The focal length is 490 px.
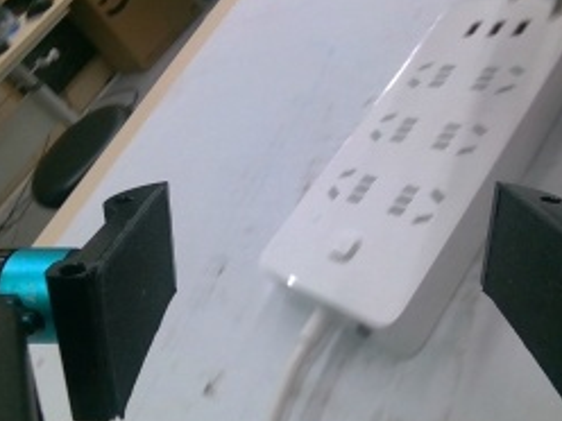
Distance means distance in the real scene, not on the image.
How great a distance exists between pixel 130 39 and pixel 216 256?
91.03 inches

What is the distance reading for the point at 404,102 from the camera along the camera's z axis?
0.898 feet

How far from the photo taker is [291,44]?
1.476ft

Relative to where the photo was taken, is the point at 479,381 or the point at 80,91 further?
the point at 80,91

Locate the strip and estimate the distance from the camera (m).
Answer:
[422,161], 0.240 m

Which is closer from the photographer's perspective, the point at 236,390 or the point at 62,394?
the point at 236,390

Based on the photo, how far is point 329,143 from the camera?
33.2 centimetres

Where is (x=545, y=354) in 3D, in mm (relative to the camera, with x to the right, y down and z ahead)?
(48, 26, 89)

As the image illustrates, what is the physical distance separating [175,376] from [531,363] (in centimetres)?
17.9

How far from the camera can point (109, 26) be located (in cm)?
228.0

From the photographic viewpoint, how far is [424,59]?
0.947 feet

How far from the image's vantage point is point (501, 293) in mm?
113

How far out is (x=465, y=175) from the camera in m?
0.222

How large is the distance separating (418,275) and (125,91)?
2432 mm

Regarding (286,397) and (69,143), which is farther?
(69,143)

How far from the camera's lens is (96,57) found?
2.538 meters

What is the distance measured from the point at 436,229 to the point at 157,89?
45.2 cm

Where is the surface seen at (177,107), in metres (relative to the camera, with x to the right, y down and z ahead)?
(-0.101, -0.101, 0.484)
